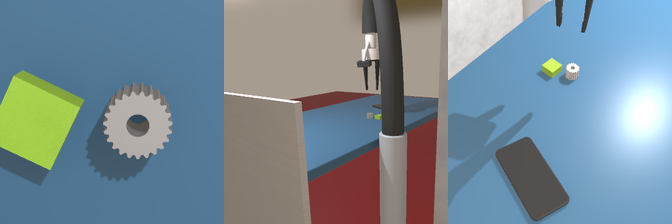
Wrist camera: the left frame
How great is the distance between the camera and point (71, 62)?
233mm

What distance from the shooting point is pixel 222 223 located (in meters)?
0.245

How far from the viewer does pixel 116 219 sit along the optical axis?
0.248m

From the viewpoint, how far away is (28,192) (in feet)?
0.811

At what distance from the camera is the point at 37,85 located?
0.727 ft
